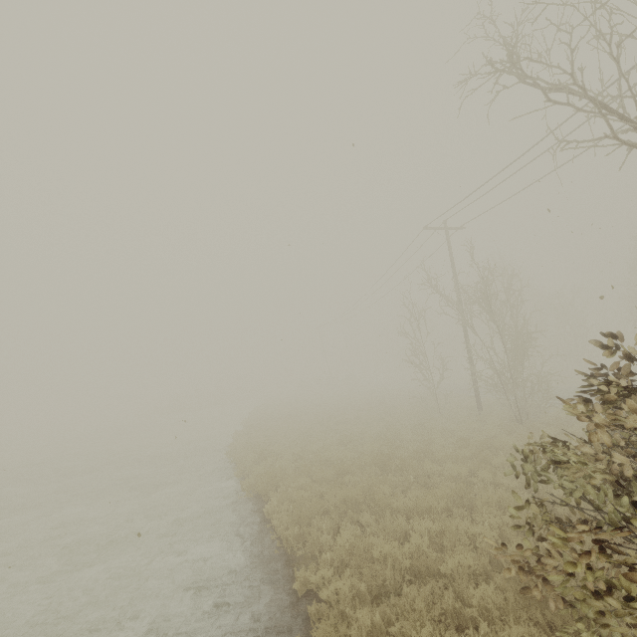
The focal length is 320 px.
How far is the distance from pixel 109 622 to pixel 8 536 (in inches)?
302

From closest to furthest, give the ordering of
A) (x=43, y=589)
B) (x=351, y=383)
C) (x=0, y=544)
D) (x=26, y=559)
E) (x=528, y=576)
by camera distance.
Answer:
(x=528, y=576)
(x=43, y=589)
(x=26, y=559)
(x=0, y=544)
(x=351, y=383)

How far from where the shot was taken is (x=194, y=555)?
782cm

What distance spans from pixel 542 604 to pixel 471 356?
1581 cm

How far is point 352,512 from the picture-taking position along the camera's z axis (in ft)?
27.5

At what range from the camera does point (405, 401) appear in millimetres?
28344

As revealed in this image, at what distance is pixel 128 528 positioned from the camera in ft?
33.0

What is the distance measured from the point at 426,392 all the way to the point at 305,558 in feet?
94.1

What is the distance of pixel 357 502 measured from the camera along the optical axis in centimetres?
837

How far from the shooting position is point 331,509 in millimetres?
8078

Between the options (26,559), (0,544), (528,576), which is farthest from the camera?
(0,544)

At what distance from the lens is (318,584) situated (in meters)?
5.52

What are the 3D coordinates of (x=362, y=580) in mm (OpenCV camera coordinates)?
(750, 4439, 5391)

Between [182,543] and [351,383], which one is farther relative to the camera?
[351,383]

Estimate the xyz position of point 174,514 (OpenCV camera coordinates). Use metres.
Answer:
(-4.81, 6.54, 10.66)

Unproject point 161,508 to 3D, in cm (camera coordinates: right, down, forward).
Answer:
(-558, 675, 1134)

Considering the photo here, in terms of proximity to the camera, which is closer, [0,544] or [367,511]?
[367,511]

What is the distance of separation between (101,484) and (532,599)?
17298mm

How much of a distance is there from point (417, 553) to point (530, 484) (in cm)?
278

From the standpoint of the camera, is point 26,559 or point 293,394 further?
point 293,394

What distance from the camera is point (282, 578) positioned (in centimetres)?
630

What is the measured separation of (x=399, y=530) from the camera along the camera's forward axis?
6.77m
